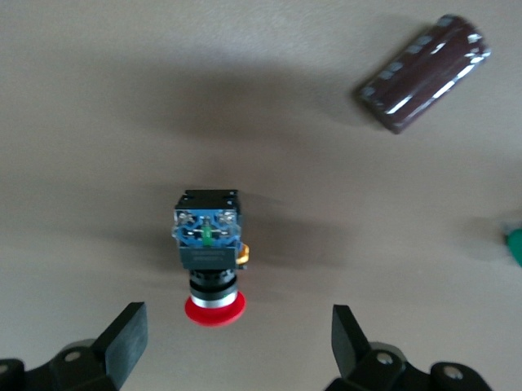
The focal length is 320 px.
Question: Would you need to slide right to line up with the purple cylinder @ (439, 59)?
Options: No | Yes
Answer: Yes

